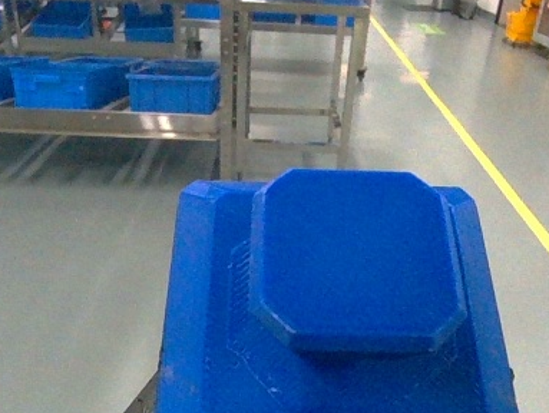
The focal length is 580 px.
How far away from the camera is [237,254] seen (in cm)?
7.7

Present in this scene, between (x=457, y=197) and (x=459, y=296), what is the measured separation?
2.8 cm

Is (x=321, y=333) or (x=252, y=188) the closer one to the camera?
(x=321, y=333)

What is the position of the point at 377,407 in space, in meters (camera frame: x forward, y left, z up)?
(0.065, -0.012, -0.023)

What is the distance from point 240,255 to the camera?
7.6 cm

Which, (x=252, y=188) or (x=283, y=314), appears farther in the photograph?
(x=252, y=188)

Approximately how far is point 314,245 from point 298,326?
11 mm

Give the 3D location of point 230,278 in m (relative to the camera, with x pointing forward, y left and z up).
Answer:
(0.074, 0.006, -0.009)

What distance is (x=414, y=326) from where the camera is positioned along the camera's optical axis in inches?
2.39

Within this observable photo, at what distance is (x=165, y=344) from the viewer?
0.230 ft

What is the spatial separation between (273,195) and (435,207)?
2.1 cm

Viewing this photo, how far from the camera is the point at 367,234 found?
0.069 metres

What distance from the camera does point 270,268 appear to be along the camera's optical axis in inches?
2.51

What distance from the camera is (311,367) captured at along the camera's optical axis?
0.221 feet

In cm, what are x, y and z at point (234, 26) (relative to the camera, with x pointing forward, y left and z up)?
(247.1, 16.9, 74.0)

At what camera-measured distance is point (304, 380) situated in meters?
0.066

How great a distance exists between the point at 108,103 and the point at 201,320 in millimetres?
2686

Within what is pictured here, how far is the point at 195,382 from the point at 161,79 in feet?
7.867

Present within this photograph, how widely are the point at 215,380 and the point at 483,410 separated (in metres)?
0.032

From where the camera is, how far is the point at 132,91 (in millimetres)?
2378
